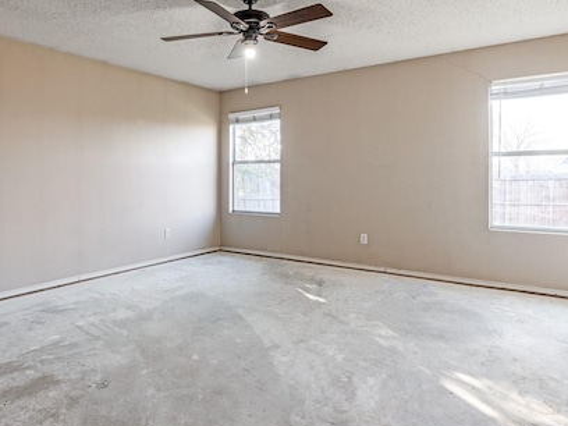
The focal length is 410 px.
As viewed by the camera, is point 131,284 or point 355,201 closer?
point 131,284

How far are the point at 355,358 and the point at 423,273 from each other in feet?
8.05

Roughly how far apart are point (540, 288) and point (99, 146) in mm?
4878

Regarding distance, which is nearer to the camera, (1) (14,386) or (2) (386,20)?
(1) (14,386)

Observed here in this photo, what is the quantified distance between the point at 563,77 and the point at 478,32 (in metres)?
0.96

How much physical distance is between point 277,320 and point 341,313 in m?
0.57

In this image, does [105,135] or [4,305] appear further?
[105,135]

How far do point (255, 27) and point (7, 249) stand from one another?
3130mm

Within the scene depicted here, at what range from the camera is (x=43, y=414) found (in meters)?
1.92

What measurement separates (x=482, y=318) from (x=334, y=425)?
2.07 metres

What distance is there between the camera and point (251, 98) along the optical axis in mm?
5988

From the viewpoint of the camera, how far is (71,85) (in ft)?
13.9

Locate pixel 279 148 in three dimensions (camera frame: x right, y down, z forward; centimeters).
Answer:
(-9, -93, 584)

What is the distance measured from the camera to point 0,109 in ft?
12.0

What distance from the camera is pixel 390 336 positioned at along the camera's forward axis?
3.05m

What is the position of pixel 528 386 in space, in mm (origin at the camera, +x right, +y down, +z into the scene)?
(1316, 939, 2421)

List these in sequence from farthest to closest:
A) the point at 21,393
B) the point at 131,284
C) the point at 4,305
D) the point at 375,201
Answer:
the point at 375,201, the point at 131,284, the point at 4,305, the point at 21,393

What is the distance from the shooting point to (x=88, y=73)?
4.41 metres

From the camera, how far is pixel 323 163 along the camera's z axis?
5451 millimetres

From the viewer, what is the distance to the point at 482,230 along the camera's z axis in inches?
179

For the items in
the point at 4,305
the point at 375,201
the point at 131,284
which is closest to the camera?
the point at 4,305

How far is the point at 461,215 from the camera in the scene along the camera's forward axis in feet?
15.3

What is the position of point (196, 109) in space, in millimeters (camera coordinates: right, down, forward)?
(-1295, -1534, 5889)
